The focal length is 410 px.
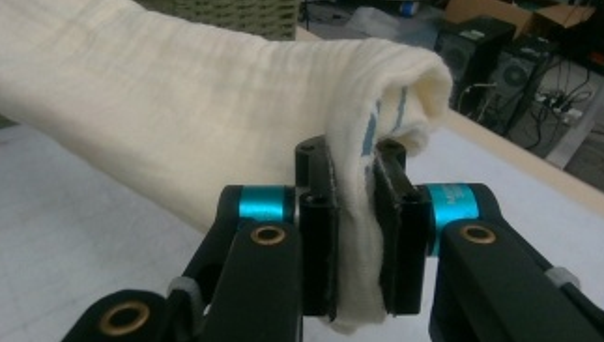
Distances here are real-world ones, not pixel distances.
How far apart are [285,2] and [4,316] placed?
0.38 meters

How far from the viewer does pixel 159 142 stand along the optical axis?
16.3cm

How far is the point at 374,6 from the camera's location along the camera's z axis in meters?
2.88

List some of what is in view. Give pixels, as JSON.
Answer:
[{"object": "cream cloth", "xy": [143, 83]}]

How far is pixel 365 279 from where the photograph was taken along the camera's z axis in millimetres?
90

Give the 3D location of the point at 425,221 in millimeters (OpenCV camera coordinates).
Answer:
(24, 10, 78)

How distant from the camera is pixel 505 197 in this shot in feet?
1.13

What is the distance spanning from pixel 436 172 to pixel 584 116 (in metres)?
1.61

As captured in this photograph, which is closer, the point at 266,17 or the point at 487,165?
the point at 487,165

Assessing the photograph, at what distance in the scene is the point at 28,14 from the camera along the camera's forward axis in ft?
0.58

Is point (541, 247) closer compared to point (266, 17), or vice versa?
point (541, 247)

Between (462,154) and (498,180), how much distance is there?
1.61 inches

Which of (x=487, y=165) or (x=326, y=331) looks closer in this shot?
(x=326, y=331)

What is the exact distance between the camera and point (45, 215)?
274mm

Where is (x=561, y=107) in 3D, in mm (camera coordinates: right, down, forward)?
(1224, -300, 1884)

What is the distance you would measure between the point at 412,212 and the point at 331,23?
2.63 m

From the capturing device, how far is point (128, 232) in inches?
10.69

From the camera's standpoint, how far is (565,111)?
6.137 ft
